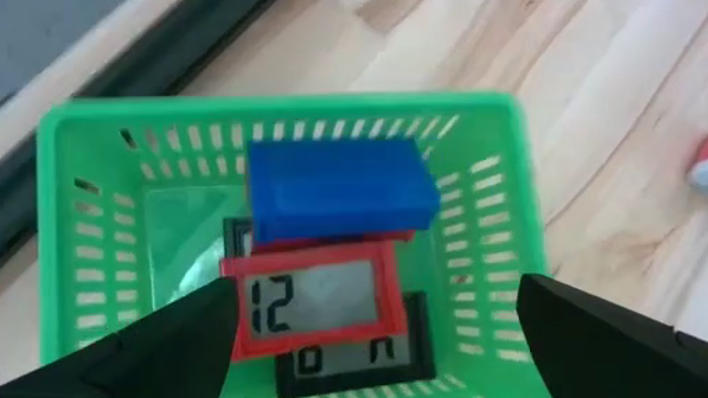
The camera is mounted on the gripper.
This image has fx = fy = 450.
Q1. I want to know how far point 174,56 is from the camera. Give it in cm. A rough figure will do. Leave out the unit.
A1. 18

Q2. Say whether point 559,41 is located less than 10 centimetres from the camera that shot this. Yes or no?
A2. no

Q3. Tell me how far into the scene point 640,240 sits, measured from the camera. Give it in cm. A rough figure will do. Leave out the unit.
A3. 23

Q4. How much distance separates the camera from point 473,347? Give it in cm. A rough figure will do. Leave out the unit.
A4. 18

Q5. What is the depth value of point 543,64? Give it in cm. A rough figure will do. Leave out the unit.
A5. 24

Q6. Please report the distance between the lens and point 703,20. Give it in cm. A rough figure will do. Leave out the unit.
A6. 27

